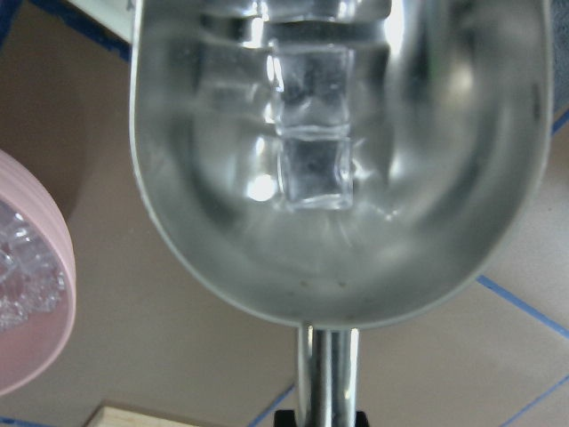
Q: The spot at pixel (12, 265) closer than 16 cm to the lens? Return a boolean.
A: False
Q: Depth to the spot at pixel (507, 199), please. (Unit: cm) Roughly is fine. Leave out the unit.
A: 15
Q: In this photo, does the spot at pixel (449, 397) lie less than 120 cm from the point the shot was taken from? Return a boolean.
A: True
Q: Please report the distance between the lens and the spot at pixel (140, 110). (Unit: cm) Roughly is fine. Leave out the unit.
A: 13
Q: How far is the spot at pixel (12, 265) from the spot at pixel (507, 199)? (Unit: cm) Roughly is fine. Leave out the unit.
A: 30
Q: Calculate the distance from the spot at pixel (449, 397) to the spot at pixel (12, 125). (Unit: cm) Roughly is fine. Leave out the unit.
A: 60
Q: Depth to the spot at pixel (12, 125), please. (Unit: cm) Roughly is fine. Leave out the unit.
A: 28
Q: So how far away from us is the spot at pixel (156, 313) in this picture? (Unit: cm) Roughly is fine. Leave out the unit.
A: 39
